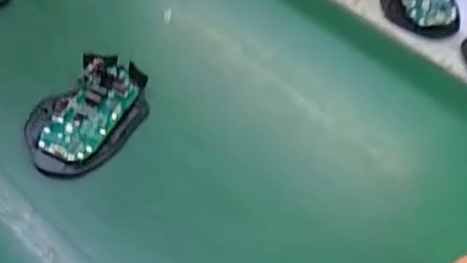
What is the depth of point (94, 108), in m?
0.429
